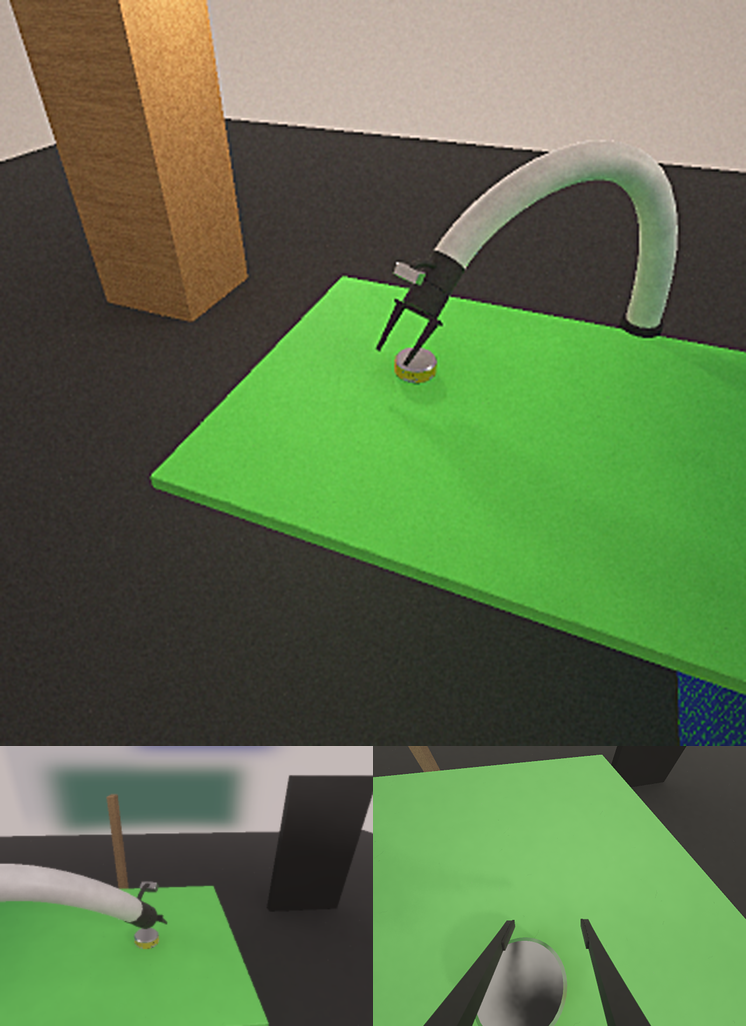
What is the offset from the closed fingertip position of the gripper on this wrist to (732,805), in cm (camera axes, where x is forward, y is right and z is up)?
(147.8, 177.6, 85.0)

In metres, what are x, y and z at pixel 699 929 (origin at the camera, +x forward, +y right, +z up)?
(0.217, 0.189, -0.059)

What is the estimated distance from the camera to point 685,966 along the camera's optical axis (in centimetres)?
19.4

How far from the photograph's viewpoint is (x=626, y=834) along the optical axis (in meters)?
0.291

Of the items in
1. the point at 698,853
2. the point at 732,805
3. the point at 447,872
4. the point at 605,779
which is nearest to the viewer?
the point at 447,872

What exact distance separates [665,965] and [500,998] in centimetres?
18.7

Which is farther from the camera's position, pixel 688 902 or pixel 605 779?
pixel 605 779

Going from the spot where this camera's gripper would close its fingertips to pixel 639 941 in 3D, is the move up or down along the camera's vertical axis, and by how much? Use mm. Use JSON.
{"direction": "down", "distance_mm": 36}

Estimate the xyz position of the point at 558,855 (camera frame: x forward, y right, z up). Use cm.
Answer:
(25.7, -0.2, 4.8)

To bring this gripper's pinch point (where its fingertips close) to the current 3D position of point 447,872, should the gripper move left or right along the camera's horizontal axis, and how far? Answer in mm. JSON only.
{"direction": "left", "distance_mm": 148}

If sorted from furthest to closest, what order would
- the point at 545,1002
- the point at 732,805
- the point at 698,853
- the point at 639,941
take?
1. the point at 732,805
2. the point at 698,853
3. the point at 639,941
4. the point at 545,1002

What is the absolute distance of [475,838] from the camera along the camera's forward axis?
0.261 meters

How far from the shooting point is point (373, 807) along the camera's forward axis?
10.85 inches

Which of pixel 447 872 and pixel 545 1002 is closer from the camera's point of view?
pixel 545 1002

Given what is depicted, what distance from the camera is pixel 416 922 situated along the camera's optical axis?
0.637 ft

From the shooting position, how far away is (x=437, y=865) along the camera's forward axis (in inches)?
9.14

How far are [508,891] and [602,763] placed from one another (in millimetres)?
399

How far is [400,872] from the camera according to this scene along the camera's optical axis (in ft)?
0.732

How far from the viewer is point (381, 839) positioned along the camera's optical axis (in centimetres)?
24.6

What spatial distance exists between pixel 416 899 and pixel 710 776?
2.876 m

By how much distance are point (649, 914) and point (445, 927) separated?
0.867 feet

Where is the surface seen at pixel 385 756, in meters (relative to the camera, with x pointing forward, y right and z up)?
(1.575, -1.716, 1.275)

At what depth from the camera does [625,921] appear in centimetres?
21.5

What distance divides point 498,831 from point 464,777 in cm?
17.3

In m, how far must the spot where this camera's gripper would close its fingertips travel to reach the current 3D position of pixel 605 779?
0.371

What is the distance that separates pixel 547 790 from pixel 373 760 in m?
2.358

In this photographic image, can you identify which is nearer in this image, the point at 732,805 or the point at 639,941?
the point at 639,941
